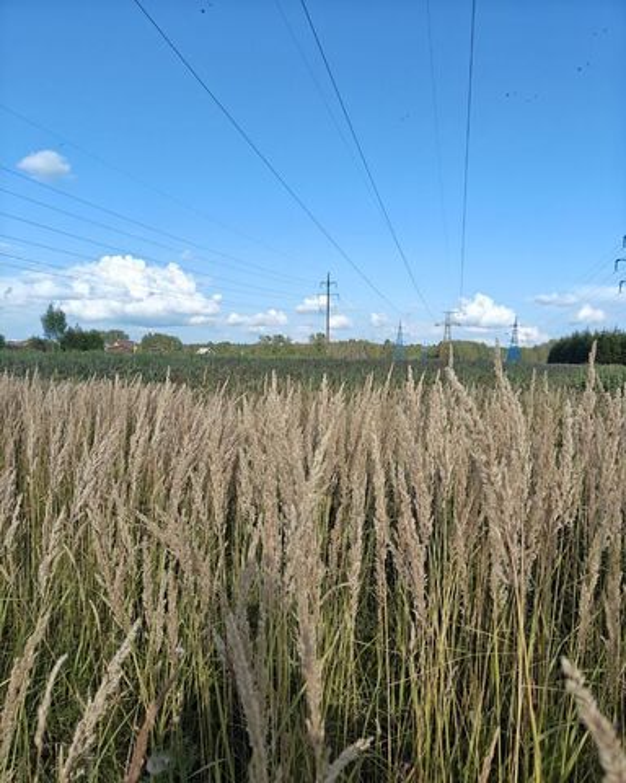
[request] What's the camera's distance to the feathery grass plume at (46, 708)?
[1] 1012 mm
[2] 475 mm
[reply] 1
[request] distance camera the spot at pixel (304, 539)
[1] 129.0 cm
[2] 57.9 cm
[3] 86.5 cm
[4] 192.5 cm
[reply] 1
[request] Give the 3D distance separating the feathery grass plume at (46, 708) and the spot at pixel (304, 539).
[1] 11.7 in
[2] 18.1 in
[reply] 2
